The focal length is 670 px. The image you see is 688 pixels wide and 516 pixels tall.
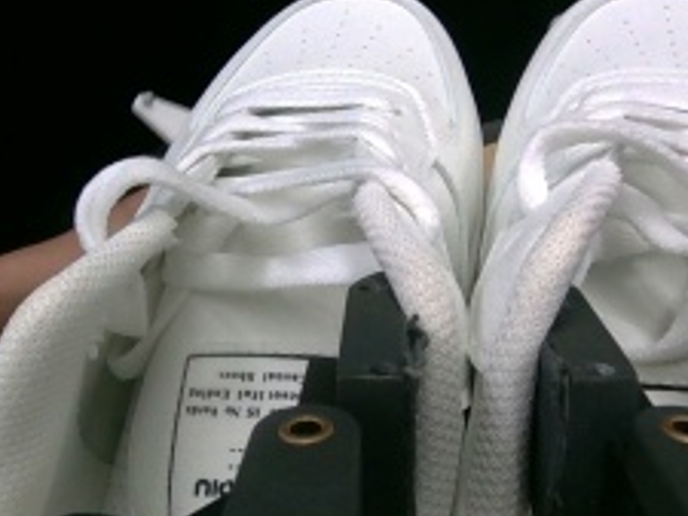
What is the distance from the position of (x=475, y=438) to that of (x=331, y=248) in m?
0.07

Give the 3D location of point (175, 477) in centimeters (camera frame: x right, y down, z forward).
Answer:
(-3.1, 4.1, 12.5)

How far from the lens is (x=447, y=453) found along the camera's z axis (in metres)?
0.09

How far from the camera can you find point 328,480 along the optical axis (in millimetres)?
64

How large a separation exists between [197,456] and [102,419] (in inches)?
0.77

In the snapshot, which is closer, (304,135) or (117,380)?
(117,380)

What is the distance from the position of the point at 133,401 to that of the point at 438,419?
79 millimetres

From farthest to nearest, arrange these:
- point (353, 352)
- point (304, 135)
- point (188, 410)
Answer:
point (304, 135), point (188, 410), point (353, 352)

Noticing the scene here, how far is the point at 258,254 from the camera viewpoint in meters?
0.15

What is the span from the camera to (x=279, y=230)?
0.15m

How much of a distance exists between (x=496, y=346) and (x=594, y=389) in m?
0.02

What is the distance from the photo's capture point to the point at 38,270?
0.44 m

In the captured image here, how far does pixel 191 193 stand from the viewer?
13.2 cm

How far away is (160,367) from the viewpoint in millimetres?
145

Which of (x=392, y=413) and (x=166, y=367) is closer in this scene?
(x=392, y=413)

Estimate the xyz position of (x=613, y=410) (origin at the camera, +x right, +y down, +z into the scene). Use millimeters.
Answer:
(31, 18, 73)

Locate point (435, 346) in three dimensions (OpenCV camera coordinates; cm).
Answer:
(1.3, 1.3, 9.3)

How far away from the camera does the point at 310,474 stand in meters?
0.07

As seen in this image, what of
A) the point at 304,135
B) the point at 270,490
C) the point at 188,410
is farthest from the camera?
the point at 304,135

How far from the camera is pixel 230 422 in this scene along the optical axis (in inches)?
5.05

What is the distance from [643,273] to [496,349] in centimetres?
5.8

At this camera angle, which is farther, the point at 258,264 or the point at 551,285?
the point at 258,264
